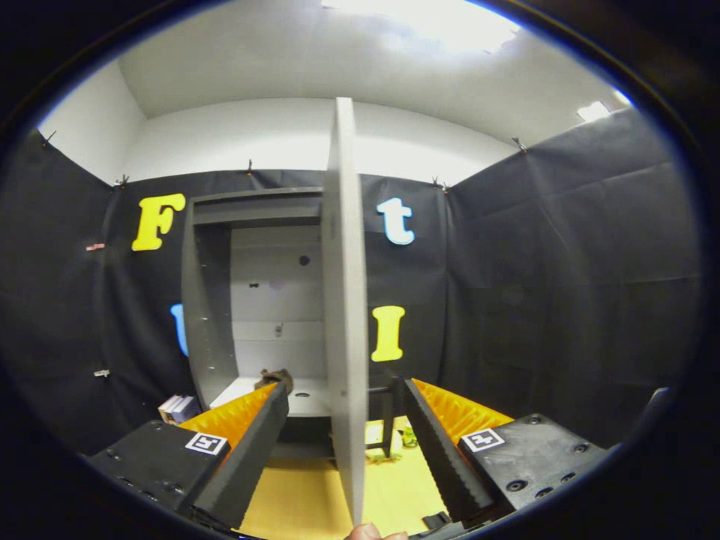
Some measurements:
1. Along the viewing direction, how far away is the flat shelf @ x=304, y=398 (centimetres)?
Approx. 61.3 cm.
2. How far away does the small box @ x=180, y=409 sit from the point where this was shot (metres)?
Approx. 0.519 m.
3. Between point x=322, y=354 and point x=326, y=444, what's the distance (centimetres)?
Approx. 36.8 cm.
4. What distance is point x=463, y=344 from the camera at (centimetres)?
Approx. 114.3 cm.
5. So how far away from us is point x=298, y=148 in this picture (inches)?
Approx. 44.0 in.
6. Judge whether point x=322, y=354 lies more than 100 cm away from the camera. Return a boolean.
False
